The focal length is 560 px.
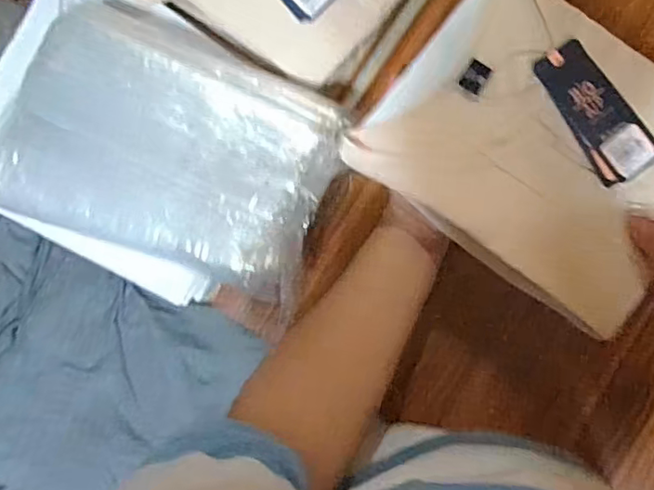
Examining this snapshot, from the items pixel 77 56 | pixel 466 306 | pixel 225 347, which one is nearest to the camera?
pixel 77 56

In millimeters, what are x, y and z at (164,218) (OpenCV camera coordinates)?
(-128, -25, 490)

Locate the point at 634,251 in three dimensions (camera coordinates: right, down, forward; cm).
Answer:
(23.9, 0.6, 41.2)

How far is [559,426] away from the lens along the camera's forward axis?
20.56 inches

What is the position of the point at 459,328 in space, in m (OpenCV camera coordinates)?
(0.128, 0.079, 0.541)

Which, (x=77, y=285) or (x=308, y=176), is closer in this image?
(x=308, y=176)

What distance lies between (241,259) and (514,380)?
0.911 feet

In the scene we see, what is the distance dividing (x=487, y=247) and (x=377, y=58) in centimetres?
21.5

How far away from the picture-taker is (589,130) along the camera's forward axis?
0.417 meters

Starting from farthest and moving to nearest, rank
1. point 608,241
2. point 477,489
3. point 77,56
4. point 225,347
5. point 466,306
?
point 225,347, point 466,306, point 77,56, point 608,241, point 477,489

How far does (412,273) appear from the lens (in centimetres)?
46.2

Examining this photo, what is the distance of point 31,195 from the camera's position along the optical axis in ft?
1.662

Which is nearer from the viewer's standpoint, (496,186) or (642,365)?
(496,186)

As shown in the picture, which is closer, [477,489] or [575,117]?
[477,489]

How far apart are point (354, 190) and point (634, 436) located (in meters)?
0.344

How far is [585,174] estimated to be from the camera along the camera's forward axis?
41.8 cm

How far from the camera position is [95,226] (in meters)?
0.510

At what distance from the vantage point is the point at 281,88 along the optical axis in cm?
48.2

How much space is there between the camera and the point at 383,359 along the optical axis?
45.2 centimetres

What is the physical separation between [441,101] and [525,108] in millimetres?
69

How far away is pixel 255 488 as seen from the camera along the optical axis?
332 millimetres

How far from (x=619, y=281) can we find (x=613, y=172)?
0.281 ft

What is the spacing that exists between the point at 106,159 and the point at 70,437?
0.579 meters
